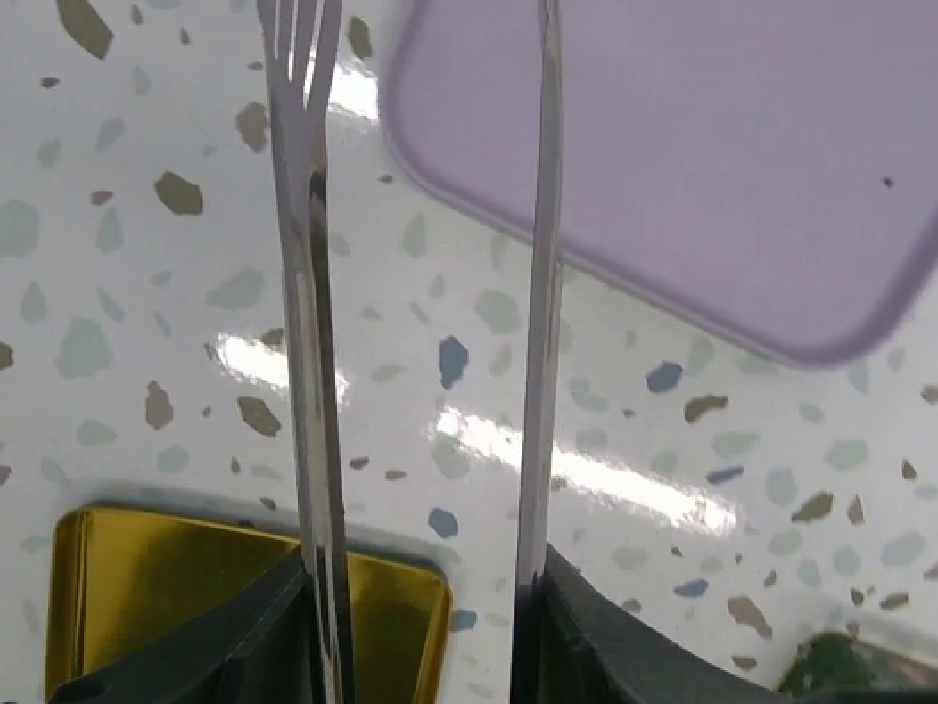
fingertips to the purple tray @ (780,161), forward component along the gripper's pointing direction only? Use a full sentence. The forward offset of the purple tray from the gripper's fingertips along the gripper's pointing direction is 170 mm.
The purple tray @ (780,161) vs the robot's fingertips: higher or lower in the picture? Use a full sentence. In the picture, the purple tray @ (780,161) appears higher than the robot's fingertips.
